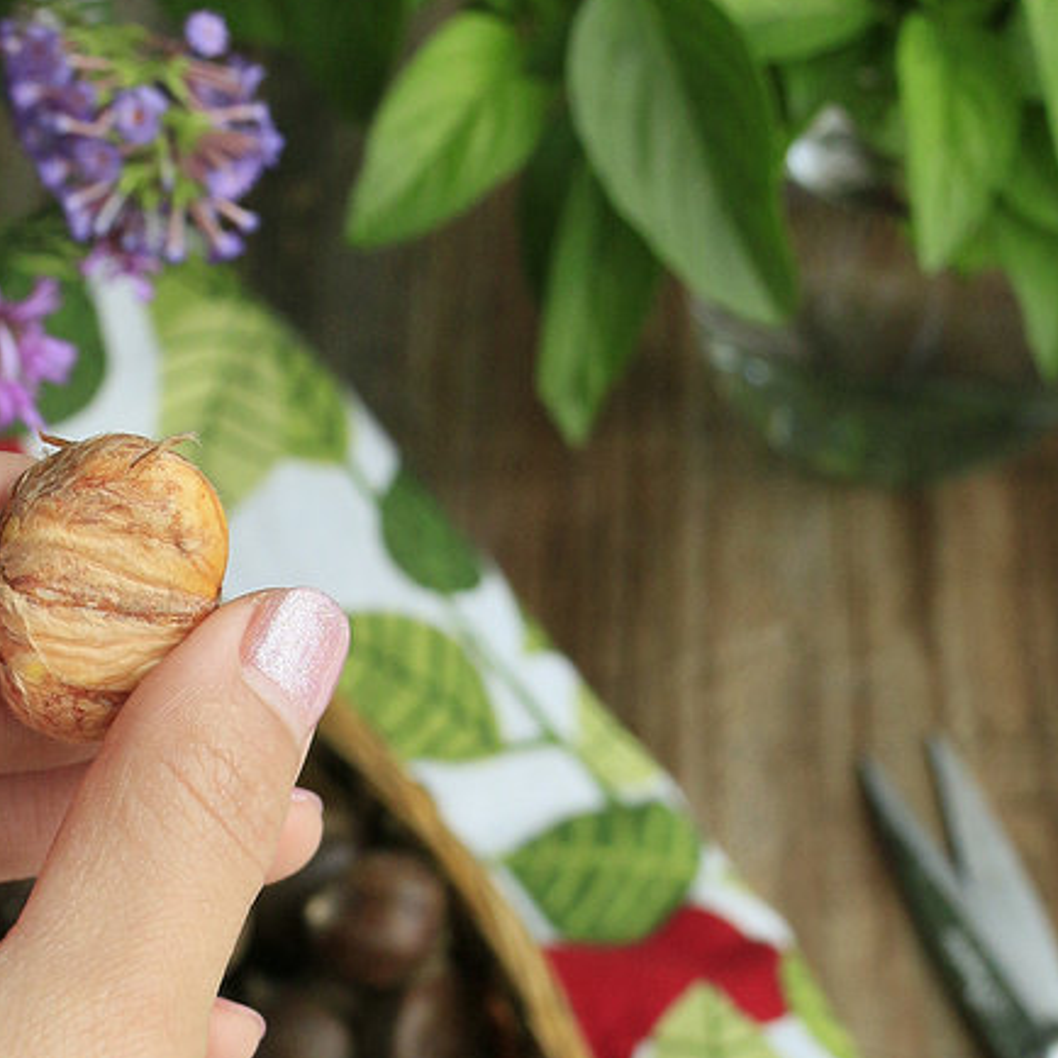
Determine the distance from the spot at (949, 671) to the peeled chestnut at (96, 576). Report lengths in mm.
282 mm
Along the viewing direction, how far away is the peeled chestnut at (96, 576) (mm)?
309 mm
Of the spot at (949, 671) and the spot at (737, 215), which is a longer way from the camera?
The spot at (949, 671)
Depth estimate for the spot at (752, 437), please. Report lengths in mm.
578 mm
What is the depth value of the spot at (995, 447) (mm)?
565 mm
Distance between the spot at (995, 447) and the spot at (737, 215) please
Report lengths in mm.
164 mm
